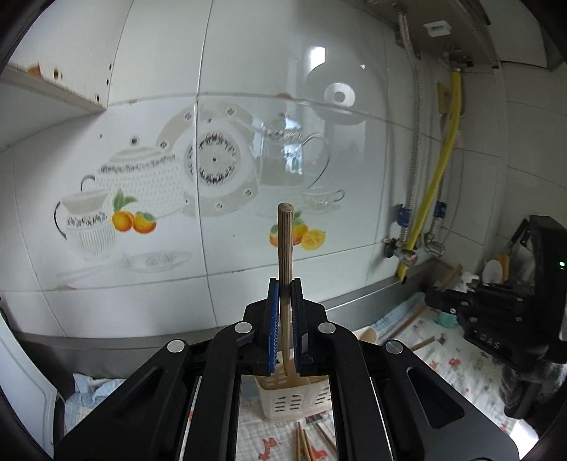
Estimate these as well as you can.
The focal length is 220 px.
Along the optical axis, what's the offset from the point at (255, 211) to the point at (300, 242)?
(A) 0.025 metres
(B) 0.012 metres
(C) 0.049 metres
-> C
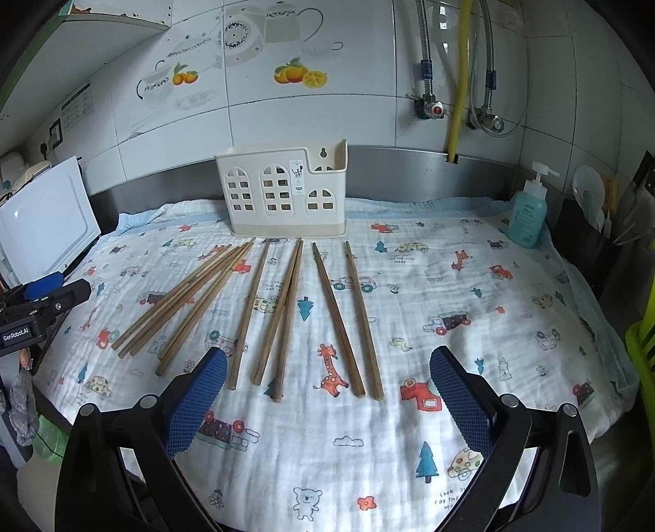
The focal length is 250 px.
Along the optical axis, what's the offset from the point at (312, 447) to the point at (414, 246)?
(A) 0.126 metres
(B) 0.195 metres
(C) 0.466 metres
(D) 0.301 metres
-> B
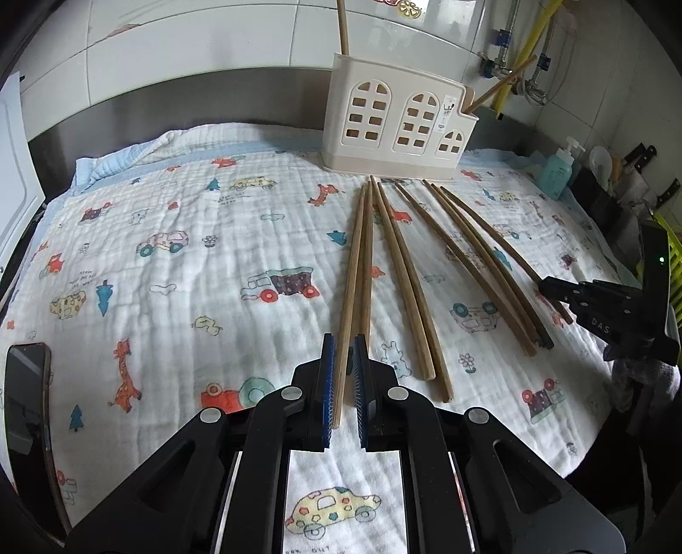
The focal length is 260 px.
Along the optical axis, what's the offset from the point at (168, 175) to the point at (519, 120)?
(A) 0.395 metres
(B) 0.693 metres
(C) 0.225 metres
-> C
